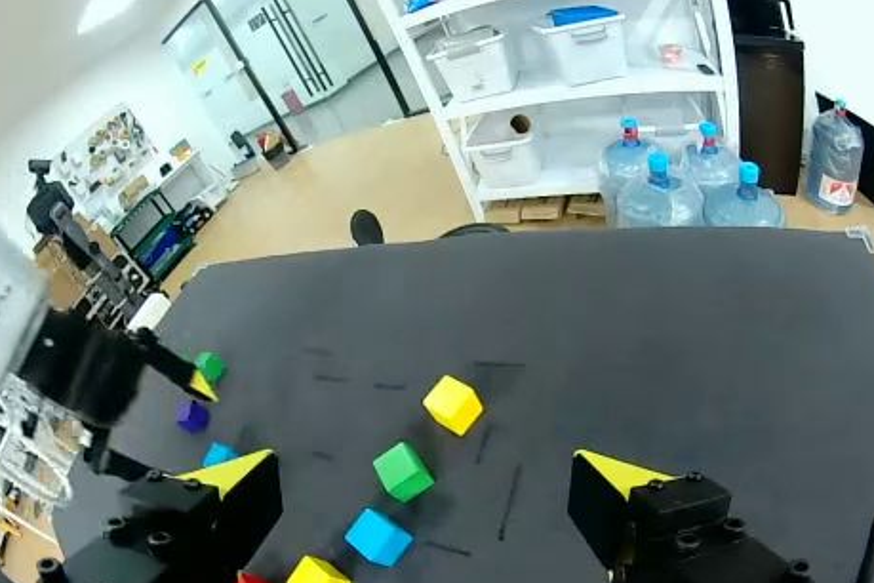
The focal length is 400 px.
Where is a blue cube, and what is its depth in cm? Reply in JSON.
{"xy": [377, 538], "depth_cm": 24.4}
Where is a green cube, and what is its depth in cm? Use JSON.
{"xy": [402, 473], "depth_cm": 27.4}
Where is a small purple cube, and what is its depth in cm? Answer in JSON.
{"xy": [191, 414], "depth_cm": 42.1}
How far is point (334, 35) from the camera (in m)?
2.832
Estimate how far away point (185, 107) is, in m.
3.762
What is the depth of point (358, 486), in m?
0.312
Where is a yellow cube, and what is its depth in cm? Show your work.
Position in the image: (454, 404)
Endpoints: (433, 387), (473, 420)
Size in pixels = √((473 - 433)² + (420 - 387)²) = 52 px
True size ≈ 4.0 cm
Distance = focal length × true size / size in pixels = 400 × 4.0 / 52 = 30.8 cm
